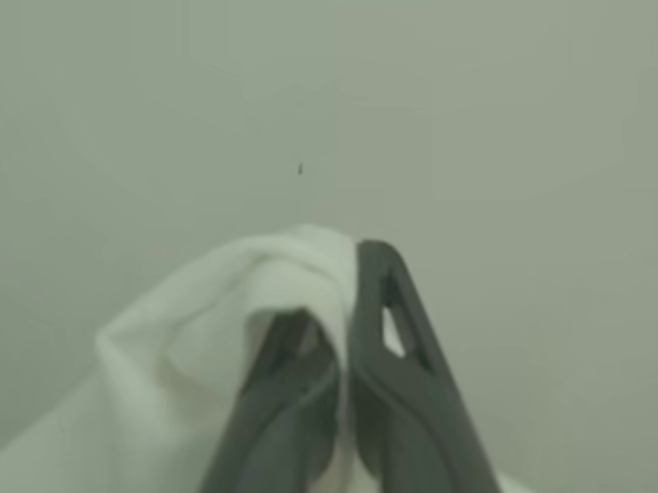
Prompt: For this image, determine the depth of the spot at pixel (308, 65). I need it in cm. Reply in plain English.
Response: The z-distance from the camera to the spot at pixel (308, 65) is 46.1cm.

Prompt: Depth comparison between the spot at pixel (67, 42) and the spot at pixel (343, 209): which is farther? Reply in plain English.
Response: Checking the spot at pixel (67, 42) against the spot at pixel (343, 209), the farther from the camera turns out to be the spot at pixel (343, 209).

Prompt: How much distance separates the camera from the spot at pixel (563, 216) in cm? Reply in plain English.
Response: The spot at pixel (563, 216) is at a depth of 55.2cm.

